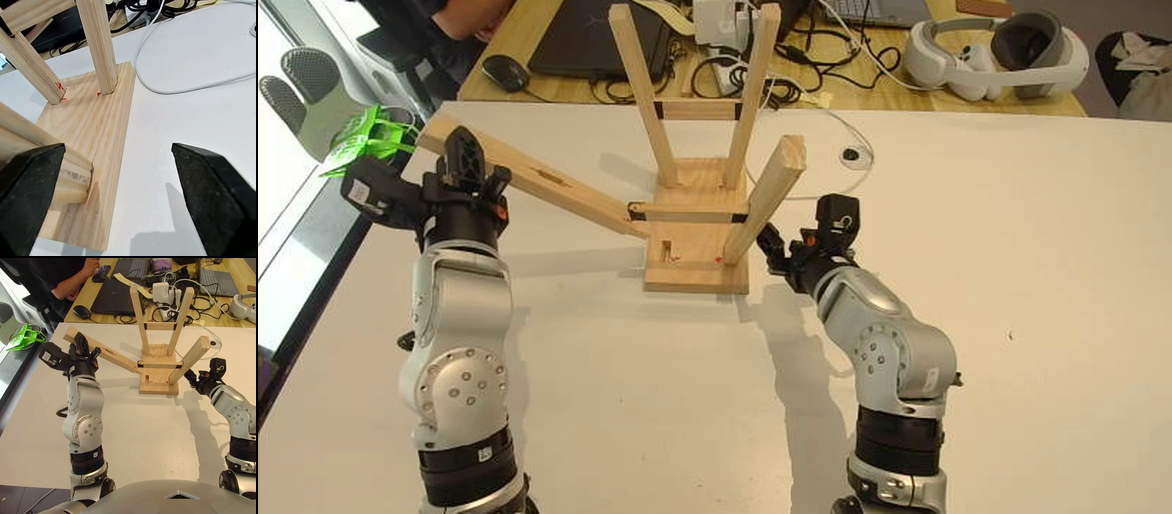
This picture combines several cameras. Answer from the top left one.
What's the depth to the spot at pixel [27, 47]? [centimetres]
Roughly 21.1 cm.
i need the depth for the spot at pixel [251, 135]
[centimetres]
Roughly 15.5 cm.
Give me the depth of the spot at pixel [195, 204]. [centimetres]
Roughly 7.8 cm.
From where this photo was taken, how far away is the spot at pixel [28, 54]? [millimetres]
Roughly 213 mm.
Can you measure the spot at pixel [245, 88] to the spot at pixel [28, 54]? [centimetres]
Roughly 26.6 cm.
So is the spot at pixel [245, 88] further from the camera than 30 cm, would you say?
No.
